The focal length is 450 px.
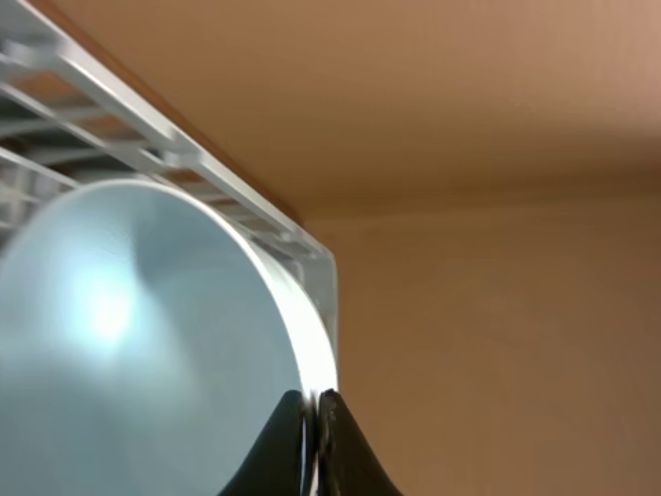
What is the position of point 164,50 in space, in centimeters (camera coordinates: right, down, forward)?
(-12.3, -14.6, 32.2)

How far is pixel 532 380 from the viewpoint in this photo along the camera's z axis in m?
0.642

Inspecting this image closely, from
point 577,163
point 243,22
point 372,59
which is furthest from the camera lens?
point 577,163

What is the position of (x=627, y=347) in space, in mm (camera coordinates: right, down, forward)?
(403, 136, 623)

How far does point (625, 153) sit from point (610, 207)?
127 millimetres

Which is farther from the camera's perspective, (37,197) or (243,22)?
(243,22)

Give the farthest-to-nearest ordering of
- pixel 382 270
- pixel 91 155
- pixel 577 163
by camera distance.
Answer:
pixel 382 270
pixel 577 163
pixel 91 155

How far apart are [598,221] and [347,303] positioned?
0.390m

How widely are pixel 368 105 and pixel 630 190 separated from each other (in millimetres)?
459

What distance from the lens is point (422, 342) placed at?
2.262 feet

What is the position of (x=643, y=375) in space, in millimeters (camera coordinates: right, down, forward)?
(417, 170, 611)

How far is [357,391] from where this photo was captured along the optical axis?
2.287 feet

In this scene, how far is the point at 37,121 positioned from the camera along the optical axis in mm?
201

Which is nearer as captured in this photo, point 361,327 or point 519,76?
point 519,76

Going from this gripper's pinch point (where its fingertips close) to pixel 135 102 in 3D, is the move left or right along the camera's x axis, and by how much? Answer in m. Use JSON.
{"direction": "left", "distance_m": 0.084}

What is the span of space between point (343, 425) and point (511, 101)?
42.0 cm

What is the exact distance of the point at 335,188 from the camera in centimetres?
63.4

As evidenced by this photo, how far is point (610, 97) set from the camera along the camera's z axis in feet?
1.371

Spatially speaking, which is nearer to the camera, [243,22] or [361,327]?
[243,22]

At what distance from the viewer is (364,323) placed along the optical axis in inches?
28.21

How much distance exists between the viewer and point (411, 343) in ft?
2.273

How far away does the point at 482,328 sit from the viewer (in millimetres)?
672

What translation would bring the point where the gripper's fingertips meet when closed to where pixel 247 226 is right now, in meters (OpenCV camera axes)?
(-0.067, -0.053, 0.286)

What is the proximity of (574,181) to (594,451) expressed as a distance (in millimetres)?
366

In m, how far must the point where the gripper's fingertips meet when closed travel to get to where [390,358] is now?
0.623

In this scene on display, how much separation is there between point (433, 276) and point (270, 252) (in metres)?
0.325

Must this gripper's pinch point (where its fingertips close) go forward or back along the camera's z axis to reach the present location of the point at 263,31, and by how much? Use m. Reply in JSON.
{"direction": "forward", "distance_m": 0.212}
